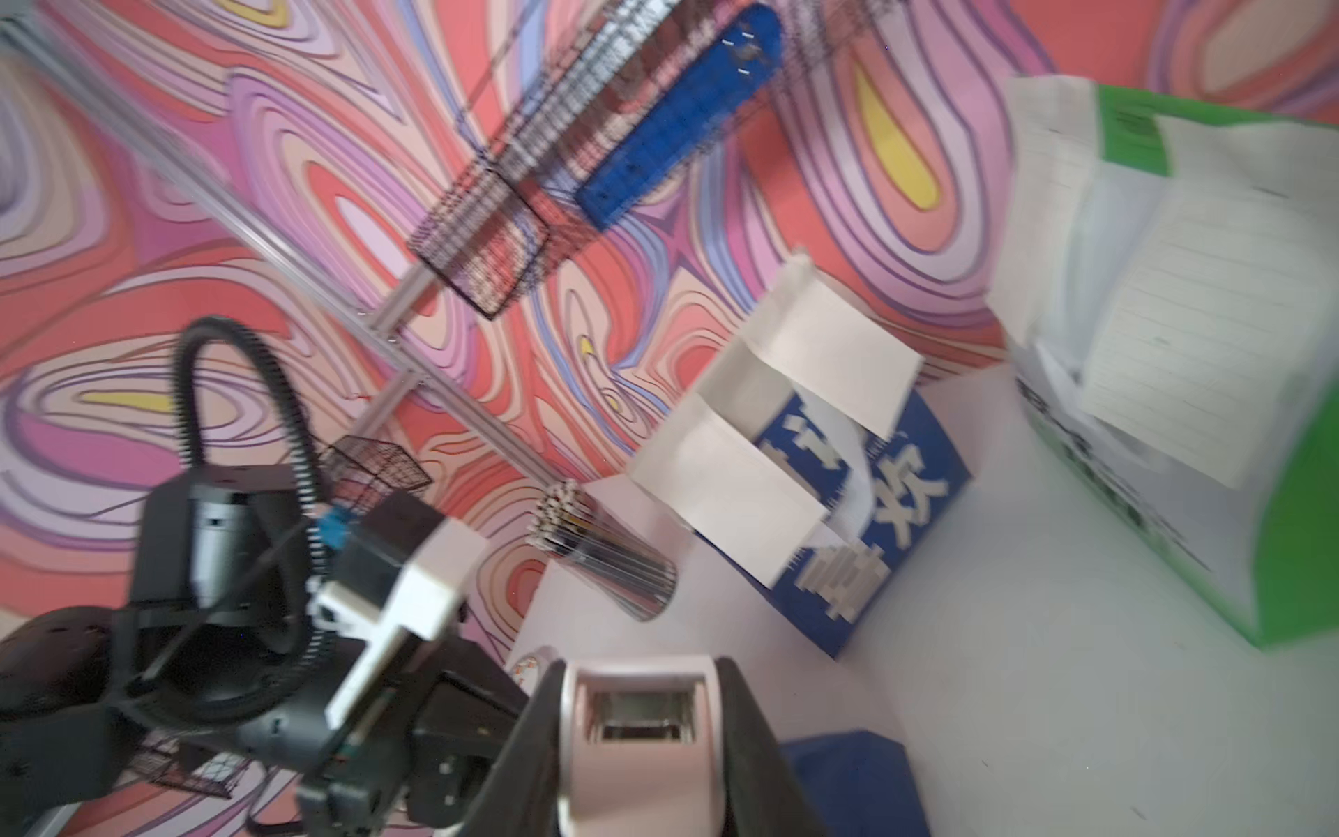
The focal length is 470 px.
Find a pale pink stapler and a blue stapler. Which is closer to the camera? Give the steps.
Pale pink stapler: pixel (637, 754), depth ≈ 8.1 cm
Blue stapler: pixel (681, 116), depth ≈ 29.7 cm
Compare the depths: 8.1 < 29.7
Answer: pale pink stapler
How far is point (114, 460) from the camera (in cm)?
55.3
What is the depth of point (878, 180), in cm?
43.5
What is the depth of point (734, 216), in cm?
49.9
